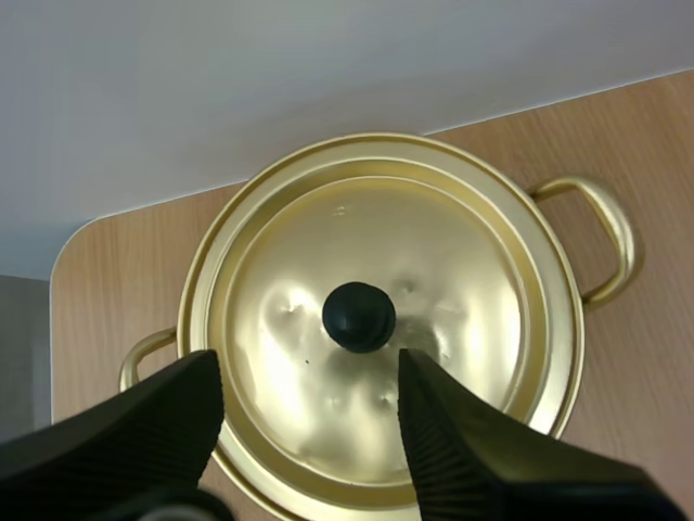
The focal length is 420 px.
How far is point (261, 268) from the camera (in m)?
0.201
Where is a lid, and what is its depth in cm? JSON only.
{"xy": [374, 244], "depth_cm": 19.0}
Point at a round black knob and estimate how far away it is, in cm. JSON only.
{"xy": [358, 309], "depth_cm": 15.6}
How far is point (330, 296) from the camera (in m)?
0.163
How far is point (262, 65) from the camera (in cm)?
18.1
